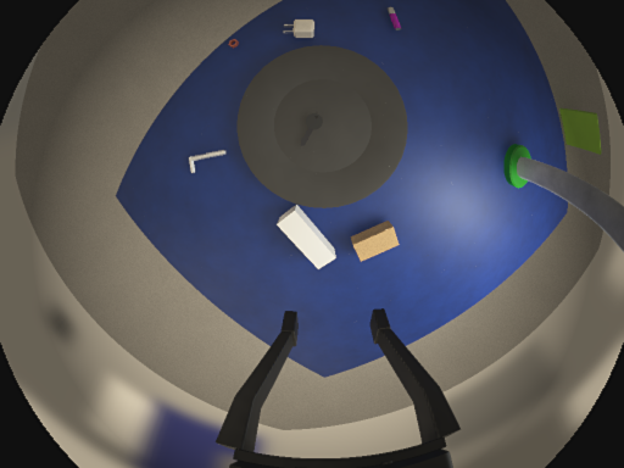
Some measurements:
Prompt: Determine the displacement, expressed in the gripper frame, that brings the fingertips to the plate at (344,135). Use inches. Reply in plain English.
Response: 0.9 in to the right, 5.0 in up and 7.8 in forward to reach the plate.

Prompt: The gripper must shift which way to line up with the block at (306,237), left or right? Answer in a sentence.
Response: I'd say left.

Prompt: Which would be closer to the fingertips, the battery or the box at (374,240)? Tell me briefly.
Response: Looks like the box.

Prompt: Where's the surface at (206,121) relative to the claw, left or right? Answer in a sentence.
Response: The answer is left.

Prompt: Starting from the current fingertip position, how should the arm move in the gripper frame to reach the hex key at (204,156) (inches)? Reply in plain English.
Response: 7.5 in to the left, 4.3 in up and 7.6 in forward, gripper frame.

